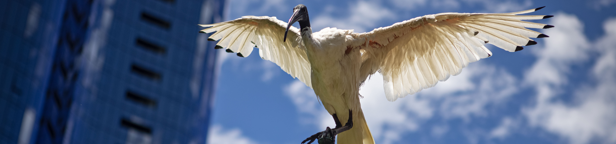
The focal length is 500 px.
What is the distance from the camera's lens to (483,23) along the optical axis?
277 inches

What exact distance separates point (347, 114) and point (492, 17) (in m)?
2.44

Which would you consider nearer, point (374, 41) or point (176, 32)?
point (374, 41)

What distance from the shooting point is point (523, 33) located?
6797 mm

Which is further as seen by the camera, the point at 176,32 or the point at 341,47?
the point at 176,32

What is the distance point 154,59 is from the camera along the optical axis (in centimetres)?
5975

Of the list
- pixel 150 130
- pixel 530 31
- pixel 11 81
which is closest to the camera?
pixel 530 31

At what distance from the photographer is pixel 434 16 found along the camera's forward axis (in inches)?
274

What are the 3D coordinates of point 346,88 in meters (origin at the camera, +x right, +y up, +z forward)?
(0.55, -0.24, 7.11)

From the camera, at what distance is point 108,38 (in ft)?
188

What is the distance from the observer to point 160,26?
6144 cm

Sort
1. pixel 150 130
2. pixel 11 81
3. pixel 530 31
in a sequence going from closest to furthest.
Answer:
pixel 530 31, pixel 11 81, pixel 150 130

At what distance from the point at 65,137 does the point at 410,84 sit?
167 ft

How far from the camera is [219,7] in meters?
66.2

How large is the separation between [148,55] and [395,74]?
55.2m

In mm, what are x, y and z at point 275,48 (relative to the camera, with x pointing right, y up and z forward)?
(-564, 414, 8656)

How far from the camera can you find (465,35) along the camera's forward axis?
7098 mm

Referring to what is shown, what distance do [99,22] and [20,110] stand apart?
1411cm

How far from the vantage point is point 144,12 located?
6066 centimetres

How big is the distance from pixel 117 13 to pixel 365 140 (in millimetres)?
57055

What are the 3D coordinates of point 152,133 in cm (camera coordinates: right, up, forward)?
(-1752, -697, 5650)

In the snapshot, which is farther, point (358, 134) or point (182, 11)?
point (182, 11)

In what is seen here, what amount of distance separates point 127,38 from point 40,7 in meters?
10.6
